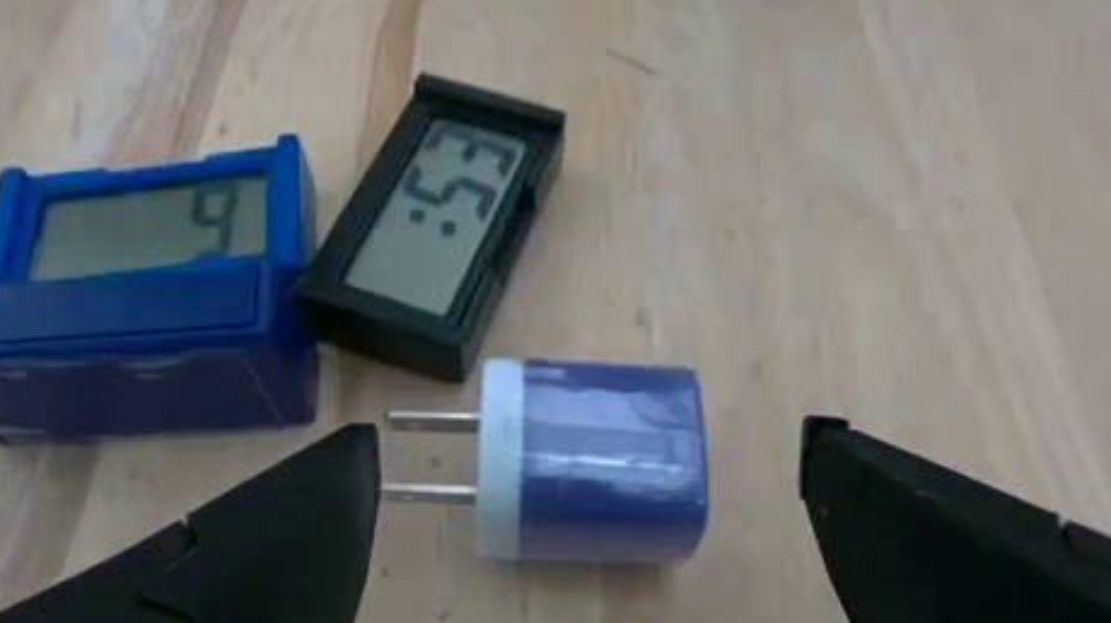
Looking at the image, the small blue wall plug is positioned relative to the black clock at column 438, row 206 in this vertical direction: down.
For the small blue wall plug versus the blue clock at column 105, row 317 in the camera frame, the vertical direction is down.
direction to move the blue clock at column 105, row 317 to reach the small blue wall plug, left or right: right
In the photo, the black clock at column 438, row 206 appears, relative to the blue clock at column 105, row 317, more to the right.
